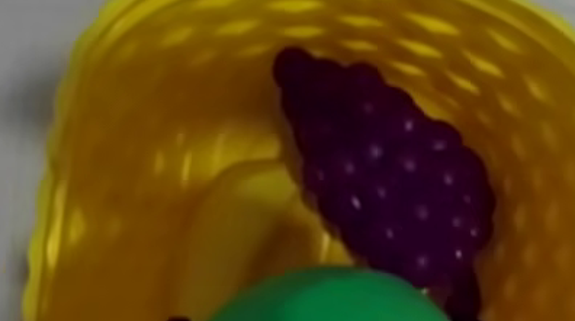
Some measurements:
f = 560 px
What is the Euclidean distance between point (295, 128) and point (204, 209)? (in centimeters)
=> 5.7 centimetres
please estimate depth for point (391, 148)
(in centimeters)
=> 23.8 centimetres
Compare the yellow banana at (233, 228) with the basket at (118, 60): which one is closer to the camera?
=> the basket
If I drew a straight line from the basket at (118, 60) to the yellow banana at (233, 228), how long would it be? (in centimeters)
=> 9.8 centimetres
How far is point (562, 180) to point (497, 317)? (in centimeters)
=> 6.9 centimetres
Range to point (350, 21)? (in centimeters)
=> 21.5 centimetres
